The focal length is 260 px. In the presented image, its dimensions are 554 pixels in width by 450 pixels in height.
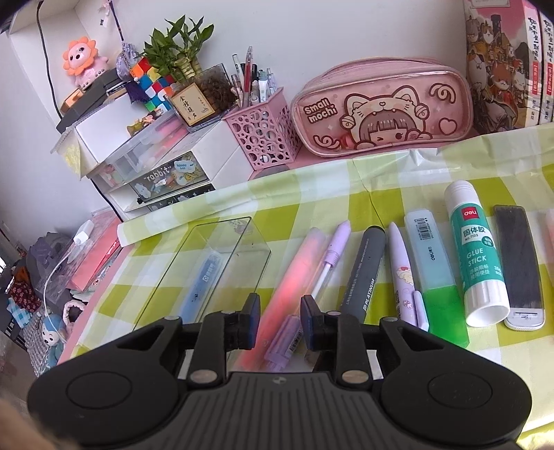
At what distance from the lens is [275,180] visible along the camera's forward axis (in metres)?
0.282

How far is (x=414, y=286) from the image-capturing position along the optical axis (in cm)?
15.0

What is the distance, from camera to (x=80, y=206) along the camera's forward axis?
698 mm

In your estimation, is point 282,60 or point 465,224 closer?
point 465,224

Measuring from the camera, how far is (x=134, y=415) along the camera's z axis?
0.039m

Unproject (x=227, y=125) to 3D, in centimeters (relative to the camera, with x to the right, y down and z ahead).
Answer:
(-7.5, -16.7, 34.3)

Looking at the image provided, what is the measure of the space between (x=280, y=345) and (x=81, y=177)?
0.365 metres

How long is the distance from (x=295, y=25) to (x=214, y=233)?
1.018ft

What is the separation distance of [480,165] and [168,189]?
38.6 cm

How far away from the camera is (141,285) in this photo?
1.002ft

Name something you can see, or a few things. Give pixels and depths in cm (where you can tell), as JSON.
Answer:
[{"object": "pink pencil pouch", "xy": [381, 110], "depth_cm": 25.0}, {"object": "flat dark eraser case", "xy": [519, 266]}, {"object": "grey marker", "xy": [363, 273], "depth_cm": 16.1}, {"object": "pink translucent pen", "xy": [294, 273], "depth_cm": 20.0}, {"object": "lilac pen", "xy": [332, 252], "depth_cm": 20.3}, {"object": "glue stick", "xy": [477, 256], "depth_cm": 12.3}]

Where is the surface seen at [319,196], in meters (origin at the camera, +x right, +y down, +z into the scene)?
(0.044, -0.048, 0.276)

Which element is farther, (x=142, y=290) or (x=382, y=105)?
(x=142, y=290)

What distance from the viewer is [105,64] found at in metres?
0.296

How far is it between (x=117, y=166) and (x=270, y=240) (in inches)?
9.85

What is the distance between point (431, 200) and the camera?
0.674 ft

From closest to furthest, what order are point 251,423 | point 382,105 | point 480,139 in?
point 251,423, point 480,139, point 382,105

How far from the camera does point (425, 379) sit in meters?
0.051
